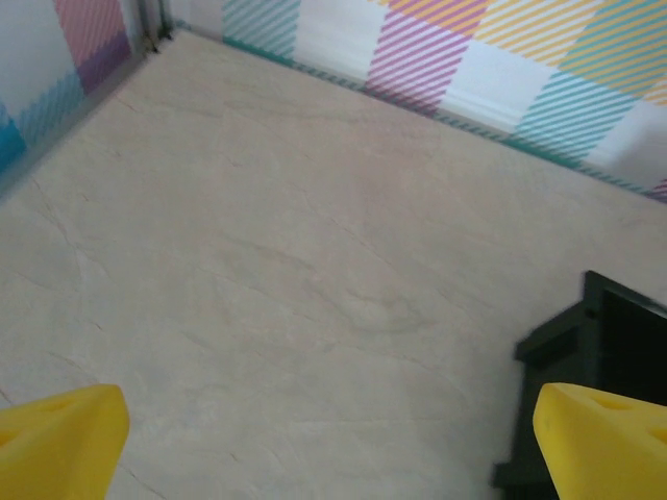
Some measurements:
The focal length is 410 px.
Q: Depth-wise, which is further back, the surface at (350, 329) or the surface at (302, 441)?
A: the surface at (350, 329)
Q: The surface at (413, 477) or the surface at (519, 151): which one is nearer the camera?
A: the surface at (413, 477)
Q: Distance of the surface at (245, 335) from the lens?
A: 27.5 centimetres
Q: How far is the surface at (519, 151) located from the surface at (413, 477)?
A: 35.2 centimetres
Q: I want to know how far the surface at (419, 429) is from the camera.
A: 26.3 centimetres
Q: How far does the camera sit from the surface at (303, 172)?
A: 36.5 centimetres
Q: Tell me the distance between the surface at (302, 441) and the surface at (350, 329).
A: 8.1 centimetres
